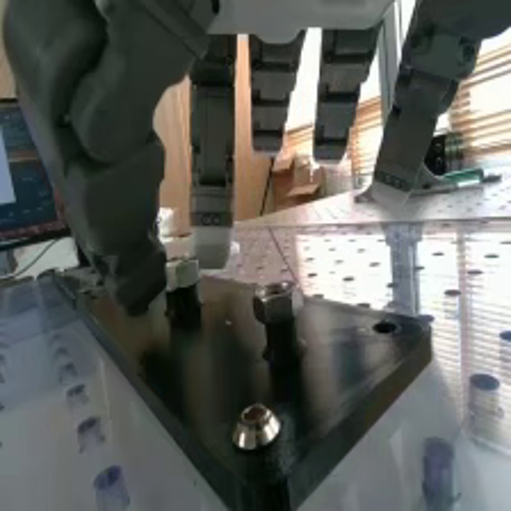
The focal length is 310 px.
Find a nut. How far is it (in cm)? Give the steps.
Pixel: (279, 302)
Opposite edges: (253, 307), (302, 297)
Size in the image = √((302 − 253)² + (307 − 297)²) = 50 px
Actual size ≈ 1.4 cm
Depth = focal length × actual size ÷ size in the image = 310 × 1.4 ÷ 50 = 8.7 cm
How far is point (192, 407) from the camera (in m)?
0.076
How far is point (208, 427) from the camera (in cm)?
6.8
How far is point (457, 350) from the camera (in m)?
0.090
